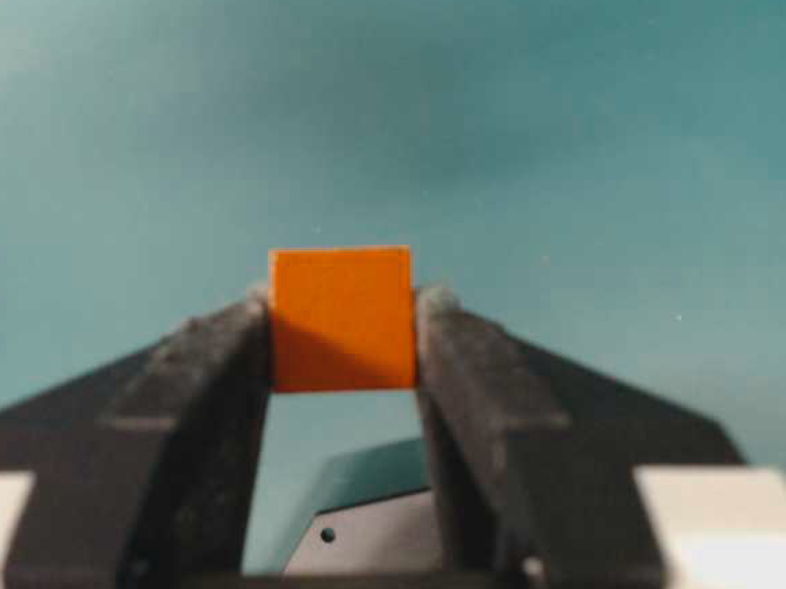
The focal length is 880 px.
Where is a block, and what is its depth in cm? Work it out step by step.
Pixel: (343, 320)
Edges: (272, 322), (414, 317)
Size in pixels = √((414 - 272)² + (322 - 317)²) = 142 px
Physical size ≈ 2.3 cm
Depth = focal length × physical size / size in pixels = 880 × 2.3 / 142 = 14.3 cm
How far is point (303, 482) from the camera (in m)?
0.314
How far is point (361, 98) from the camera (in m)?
0.317
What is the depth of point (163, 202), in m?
0.326
